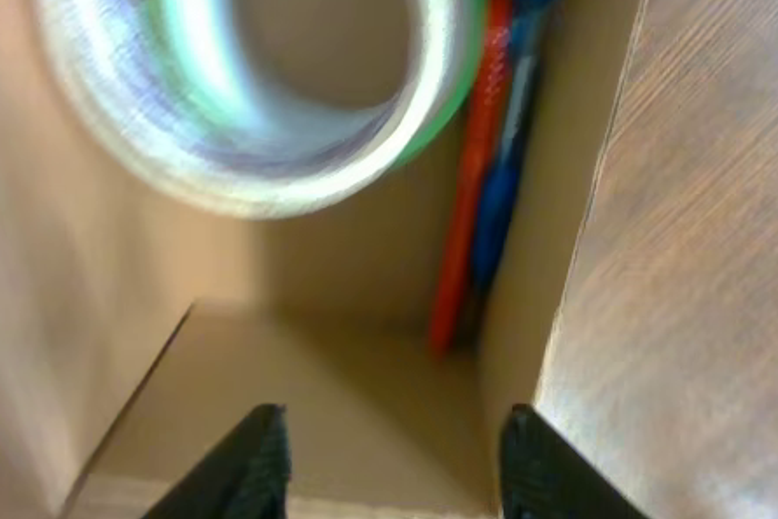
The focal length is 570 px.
What translation of the gripper, in its own frame, lands the fingertips on the tape roll? Answer: 4.5 cm to the left, then 1.9 cm up, then 9.2 cm forward
